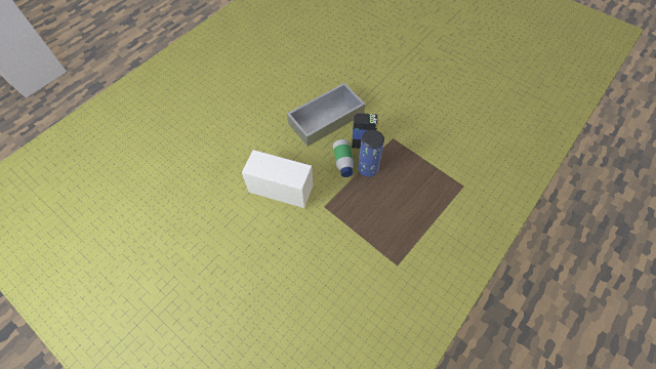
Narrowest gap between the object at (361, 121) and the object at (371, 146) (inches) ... 1.4
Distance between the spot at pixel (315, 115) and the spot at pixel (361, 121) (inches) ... 7.3
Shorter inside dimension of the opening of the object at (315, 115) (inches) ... 3.3
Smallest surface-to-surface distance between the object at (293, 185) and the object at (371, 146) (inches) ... 4.9
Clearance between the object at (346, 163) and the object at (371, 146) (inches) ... 0.5
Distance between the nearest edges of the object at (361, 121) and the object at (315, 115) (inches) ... 1.9
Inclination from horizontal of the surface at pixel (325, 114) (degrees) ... 0
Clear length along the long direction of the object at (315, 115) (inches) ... 7.1
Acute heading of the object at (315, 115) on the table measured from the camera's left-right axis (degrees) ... 35
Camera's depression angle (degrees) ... 60
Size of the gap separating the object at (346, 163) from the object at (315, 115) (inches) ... 1.9
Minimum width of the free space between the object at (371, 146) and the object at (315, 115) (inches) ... 4.9
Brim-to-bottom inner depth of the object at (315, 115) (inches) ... 1.5
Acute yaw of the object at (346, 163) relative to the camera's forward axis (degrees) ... 8
